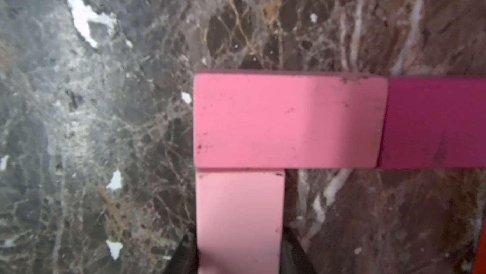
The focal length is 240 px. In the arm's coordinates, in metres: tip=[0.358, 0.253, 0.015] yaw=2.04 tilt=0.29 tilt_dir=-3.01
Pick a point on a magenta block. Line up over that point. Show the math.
Magenta block: pixel (471, 123)
Going straight down, the gripper lands at: (238, 238)
Offset right in the image ≈ 0.075 m
Offset up in the image ≈ 0.048 m
Image right, in the arm's axes = (cos(yaw), sin(yaw)) = (cos(2.04), sin(2.04)) = (-0.452, 0.892)
Image up, in the arm's axes = (-sin(yaw), cos(yaw)) = (-0.892, -0.452)
Move = offset right · image right + offset up · image up = 0.075 · (-0.452, 0.892) + 0.048 · (-0.892, -0.452) = (-0.077, 0.045) m
Target = tip + move = (0.358, 0.253) + (-0.077, 0.045) = (0.281, 0.298) m
Distance to move = √((-0.077)² + 0.045²) = 0.089 m
Lined up to begin with (within 0.02 m)? 0.089 ≥ 0.02, so no
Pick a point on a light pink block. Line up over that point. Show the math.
Light pink block: pixel (240, 226)
Going straight down, the gripper lands at: (238, 238)
Offset right in the image ≈ -0.001 m
Offset up in the image ≈ 0.014 m
Image right, in the arm's axes = (cos(yaw), sin(yaw)) = (cos(2.04), sin(2.04)) = (-0.452, 0.892)
Image up, in the arm's axes = (-sin(yaw), cos(yaw)) = (-0.892, -0.452)
Move = offset right · image right + offset up · image up = -0.001 · (-0.452, 0.892) + 0.014 · (-0.892, -0.452) = (-0.012, -0.007) m
Target = tip + move = (0.358, 0.253) + (-0.012, -0.007) = (0.346, 0.246) m
Distance to move = √((-0.012)² + (-0.007)²) = 0.014 m
Lined up to begin with (within 0.02 m)? 0.014 < 0.02, so yes
